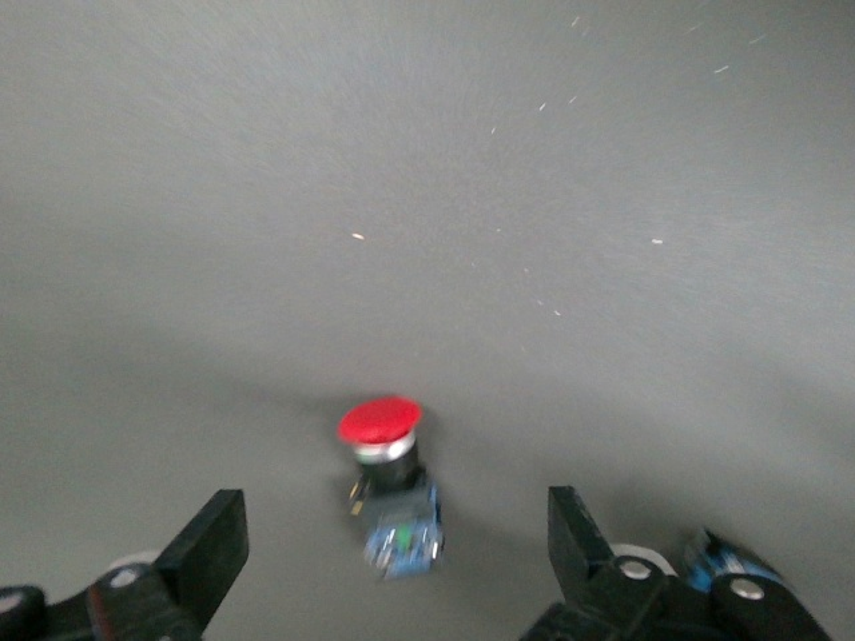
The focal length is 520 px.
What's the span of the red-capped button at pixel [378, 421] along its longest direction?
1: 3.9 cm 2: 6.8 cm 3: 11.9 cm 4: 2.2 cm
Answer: 1
